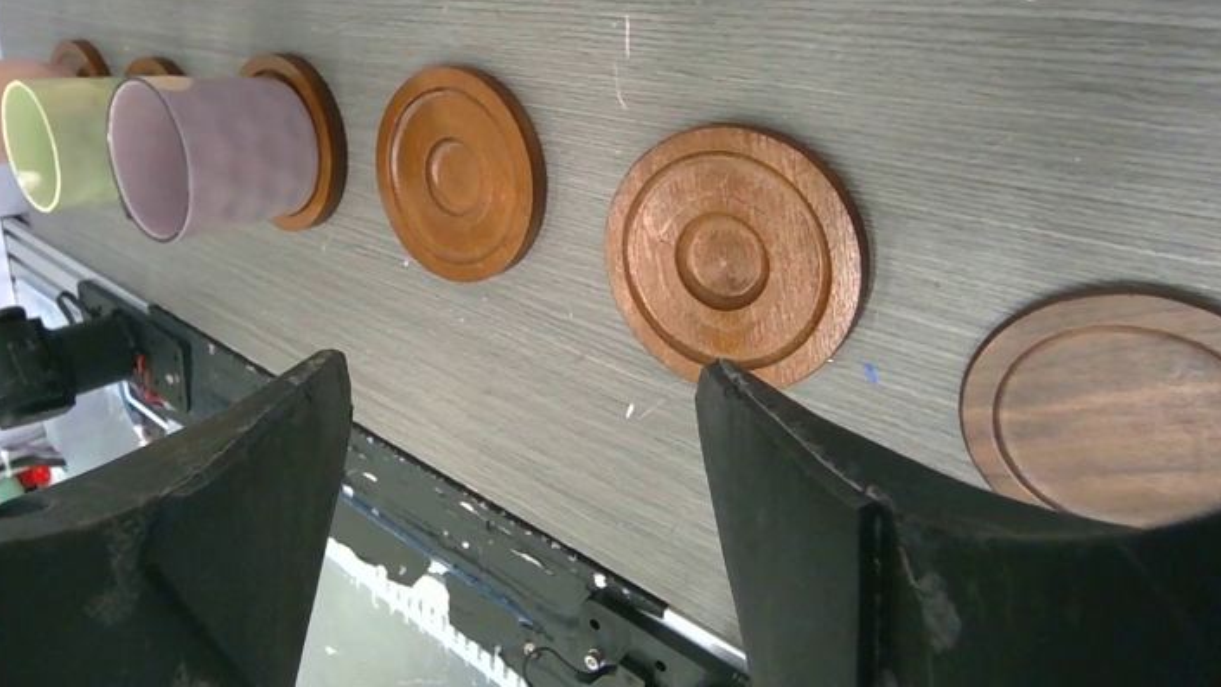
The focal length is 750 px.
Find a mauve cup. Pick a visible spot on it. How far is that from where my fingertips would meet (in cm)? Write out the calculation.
Where the fingertips would meet: pixel (522, 371), depth ≈ 14.9 cm
Mauve cup: pixel (213, 137), depth ≈ 38.6 cm
Forward = object depth − fingertip depth = 38.6 − 14.9 = 23.7 cm
Right of the fingertips ≈ -16.5 cm
Down from the fingertips ≈ -9.2 cm
Straight-line distance = √(forward² + right² + down²) = √(23.7² + (-16.5)² + (-9.2)²) = 30.3 cm
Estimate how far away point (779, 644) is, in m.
0.101
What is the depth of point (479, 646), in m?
0.478
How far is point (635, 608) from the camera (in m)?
0.390
